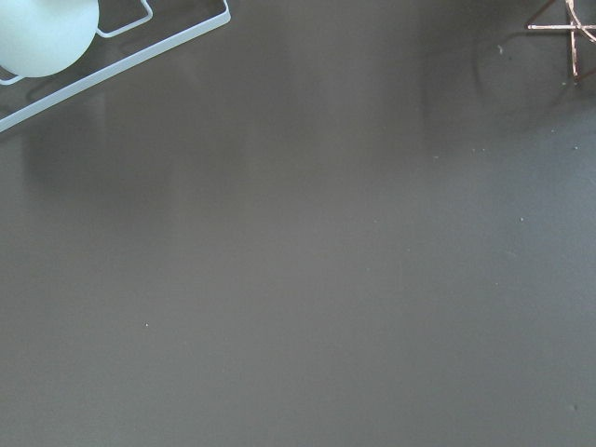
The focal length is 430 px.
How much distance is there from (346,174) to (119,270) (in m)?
0.204

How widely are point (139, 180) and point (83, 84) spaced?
0.090m

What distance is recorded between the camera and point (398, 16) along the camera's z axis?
1.199ft

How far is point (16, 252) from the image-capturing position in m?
0.356

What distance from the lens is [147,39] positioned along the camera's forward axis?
1.180 ft

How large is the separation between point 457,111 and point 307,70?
5.17 inches

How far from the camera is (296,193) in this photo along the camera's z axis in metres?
0.361

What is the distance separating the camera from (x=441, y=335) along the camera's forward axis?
36.1 cm

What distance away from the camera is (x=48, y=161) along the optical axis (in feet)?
1.174

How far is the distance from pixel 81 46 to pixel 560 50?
37.5 cm

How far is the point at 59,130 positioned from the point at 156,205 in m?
0.102

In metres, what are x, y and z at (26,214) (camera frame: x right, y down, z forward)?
(-0.224, -0.009, 0.356)

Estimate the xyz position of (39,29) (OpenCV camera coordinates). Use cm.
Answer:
(-14.9, -11.3, 24.7)

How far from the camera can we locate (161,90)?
361mm

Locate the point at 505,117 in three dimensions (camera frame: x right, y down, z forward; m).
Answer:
(0.176, -0.091, 0.366)

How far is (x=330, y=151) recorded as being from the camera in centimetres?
36.3

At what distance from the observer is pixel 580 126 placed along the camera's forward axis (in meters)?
0.368

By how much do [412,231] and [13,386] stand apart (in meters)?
0.354
